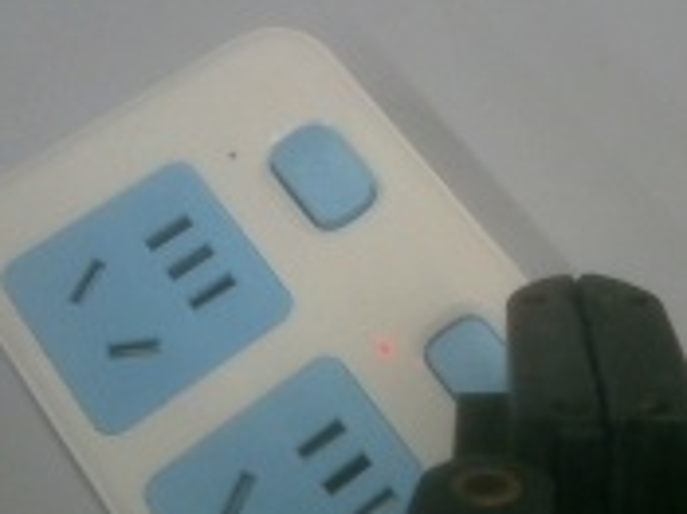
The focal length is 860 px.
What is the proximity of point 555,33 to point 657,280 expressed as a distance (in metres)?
0.060

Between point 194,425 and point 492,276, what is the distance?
5.1 cm

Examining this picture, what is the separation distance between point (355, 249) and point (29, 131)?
0.084 metres

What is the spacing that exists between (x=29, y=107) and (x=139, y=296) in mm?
69

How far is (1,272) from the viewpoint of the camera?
0.474 ft

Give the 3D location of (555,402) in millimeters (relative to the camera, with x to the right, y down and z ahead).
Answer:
(20, 14, 79)

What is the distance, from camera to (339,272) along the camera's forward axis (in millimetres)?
138

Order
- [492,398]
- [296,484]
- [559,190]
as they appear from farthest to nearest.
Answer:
[559,190] > [296,484] > [492,398]

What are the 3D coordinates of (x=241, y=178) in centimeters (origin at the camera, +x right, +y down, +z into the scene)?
(-1.6, -1.3, 14.6)

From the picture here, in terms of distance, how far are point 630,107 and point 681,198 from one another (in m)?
0.023

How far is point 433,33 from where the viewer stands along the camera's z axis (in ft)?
0.614

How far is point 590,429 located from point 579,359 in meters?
0.011

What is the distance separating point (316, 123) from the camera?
14.7 cm

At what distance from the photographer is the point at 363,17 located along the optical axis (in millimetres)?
190

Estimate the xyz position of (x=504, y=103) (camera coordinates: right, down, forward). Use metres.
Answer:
(0.034, -0.033, 0.180)

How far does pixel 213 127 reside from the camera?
0.150 m

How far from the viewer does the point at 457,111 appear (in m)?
0.180

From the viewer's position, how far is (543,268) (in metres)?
0.166

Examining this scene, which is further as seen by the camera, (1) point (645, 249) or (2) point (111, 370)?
(1) point (645, 249)

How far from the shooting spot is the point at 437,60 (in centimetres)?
18.5

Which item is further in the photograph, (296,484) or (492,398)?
(296,484)

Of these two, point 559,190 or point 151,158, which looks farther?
point 559,190

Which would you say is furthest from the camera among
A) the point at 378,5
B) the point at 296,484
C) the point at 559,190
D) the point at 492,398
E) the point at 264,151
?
the point at 378,5
